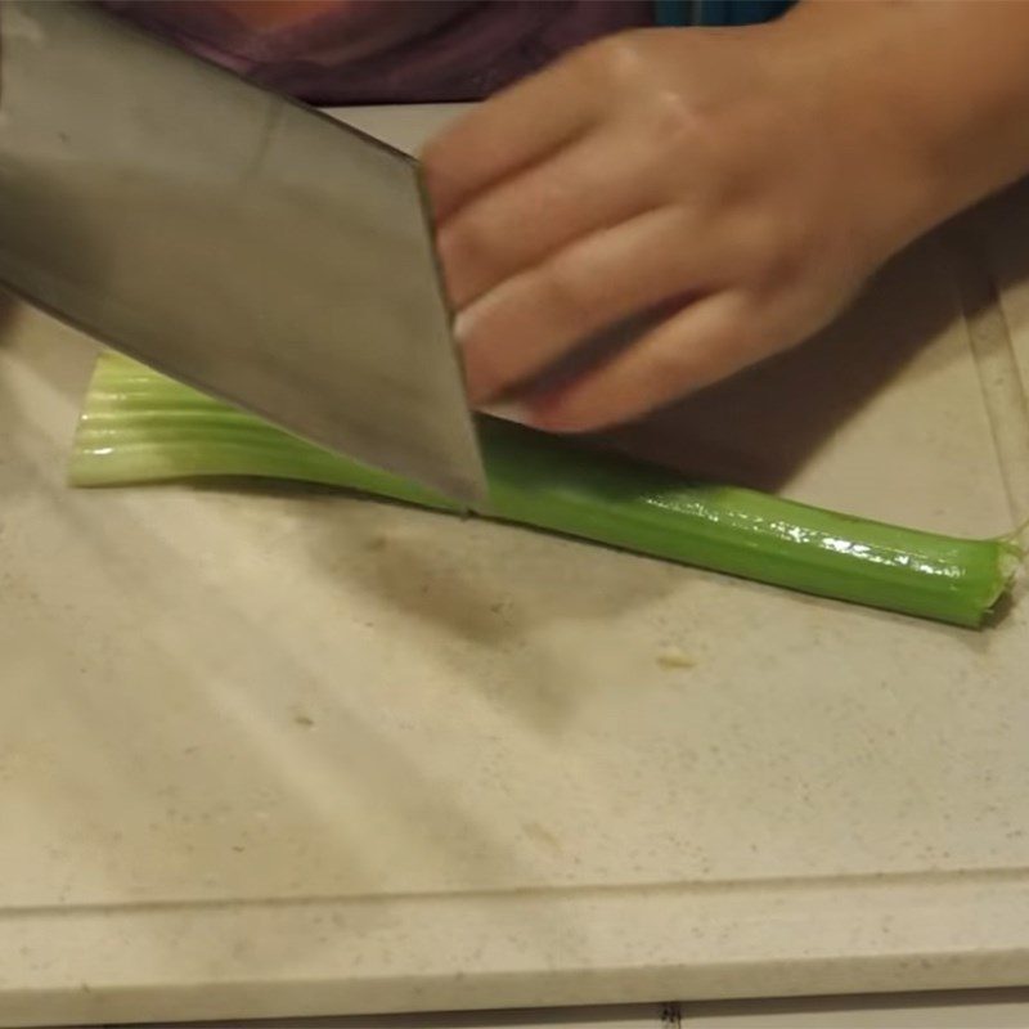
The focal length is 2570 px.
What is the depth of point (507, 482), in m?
0.577
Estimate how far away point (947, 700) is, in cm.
55.1
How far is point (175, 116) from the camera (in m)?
0.488
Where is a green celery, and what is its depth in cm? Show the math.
Position in the image: (560, 502)
Edges: (84, 412), (1010, 579)
Apparent size = sqrt((1010 - 84)**2 + (579 - 412)**2) = 941 px
True size ~ 21.0 cm
Distance = focal length * true size / apparent size = 2570 * 21.0 / 941 = 57.4 cm
